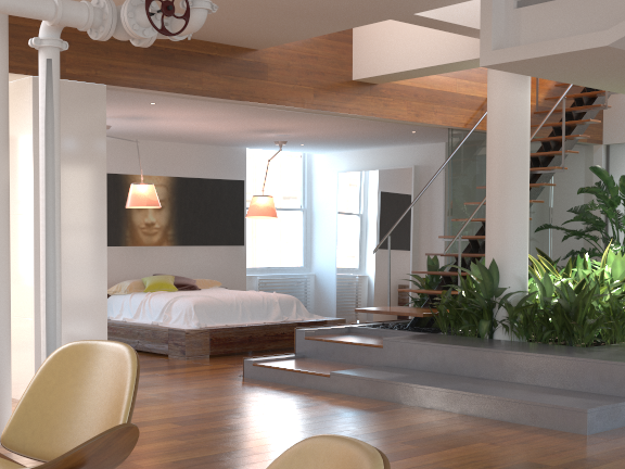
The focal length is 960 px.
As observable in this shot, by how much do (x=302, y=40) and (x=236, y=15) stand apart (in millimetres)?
1621

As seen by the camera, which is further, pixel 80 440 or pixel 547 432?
pixel 547 432

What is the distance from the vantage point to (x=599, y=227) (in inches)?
424

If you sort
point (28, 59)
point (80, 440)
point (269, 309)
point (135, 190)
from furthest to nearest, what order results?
point (269, 309) > point (135, 190) > point (28, 59) > point (80, 440)

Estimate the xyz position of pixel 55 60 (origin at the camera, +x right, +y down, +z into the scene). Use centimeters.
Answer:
(-129, -88, 480)

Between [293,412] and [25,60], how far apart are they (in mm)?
2999

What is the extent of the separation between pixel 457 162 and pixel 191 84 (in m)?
3.53

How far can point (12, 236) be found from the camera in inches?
265

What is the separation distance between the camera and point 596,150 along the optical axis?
11851mm

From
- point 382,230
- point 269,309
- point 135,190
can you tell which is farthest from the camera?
point 382,230

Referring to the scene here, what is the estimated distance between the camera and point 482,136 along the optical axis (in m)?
10.3

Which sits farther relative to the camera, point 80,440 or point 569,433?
point 569,433

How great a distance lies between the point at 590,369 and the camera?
6.42 meters

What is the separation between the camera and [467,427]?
19.5ft

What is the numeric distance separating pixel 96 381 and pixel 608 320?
191 inches

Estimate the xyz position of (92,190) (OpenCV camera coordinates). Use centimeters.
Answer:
(-158, -32, 686)

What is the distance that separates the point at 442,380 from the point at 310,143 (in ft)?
18.9

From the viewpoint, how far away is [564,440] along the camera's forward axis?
561cm

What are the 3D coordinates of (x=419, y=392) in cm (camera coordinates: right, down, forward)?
(73, 108, 665)

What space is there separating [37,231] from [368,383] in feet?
8.51

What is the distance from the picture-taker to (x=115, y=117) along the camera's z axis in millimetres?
9390

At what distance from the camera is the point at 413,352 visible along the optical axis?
24.5 feet

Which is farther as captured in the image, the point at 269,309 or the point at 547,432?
the point at 269,309
